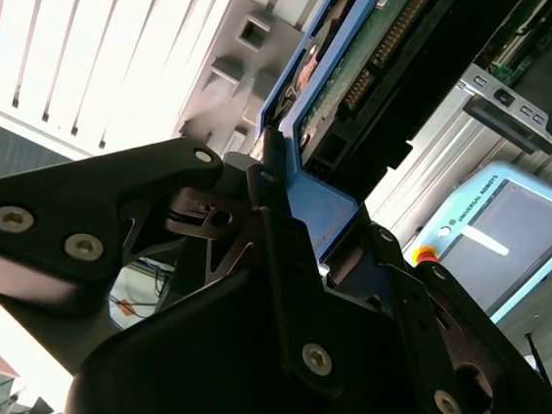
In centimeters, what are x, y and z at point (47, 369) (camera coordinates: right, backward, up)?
(-3.7, -6.3, -2.7)

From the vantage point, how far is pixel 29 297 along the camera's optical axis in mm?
66

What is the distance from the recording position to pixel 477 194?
523mm

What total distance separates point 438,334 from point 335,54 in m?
0.103

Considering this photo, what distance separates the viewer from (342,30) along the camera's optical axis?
0.145 meters

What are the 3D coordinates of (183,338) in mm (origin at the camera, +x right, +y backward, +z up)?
(-15, -65, -22)

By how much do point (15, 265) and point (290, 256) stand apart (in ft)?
0.167

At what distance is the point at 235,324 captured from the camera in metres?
0.072

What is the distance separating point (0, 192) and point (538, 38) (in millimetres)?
549

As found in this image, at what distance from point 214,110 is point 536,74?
0.388 m

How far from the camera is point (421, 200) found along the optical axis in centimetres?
57.3

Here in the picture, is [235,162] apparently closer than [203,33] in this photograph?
Yes

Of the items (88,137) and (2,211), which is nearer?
(2,211)

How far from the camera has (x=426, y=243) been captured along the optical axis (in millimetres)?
563

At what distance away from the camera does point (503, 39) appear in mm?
385

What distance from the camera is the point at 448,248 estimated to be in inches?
22.51

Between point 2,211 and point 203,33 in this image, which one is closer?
point 2,211

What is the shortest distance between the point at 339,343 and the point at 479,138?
1.765ft

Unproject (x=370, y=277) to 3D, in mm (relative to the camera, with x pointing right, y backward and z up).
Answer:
(27, -111, -20)

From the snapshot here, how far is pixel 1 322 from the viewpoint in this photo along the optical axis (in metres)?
0.065

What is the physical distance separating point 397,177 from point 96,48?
433mm

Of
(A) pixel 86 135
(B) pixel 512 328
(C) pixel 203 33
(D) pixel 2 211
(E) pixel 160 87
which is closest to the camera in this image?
(D) pixel 2 211

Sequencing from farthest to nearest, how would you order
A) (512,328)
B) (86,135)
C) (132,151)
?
(512,328)
(86,135)
(132,151)
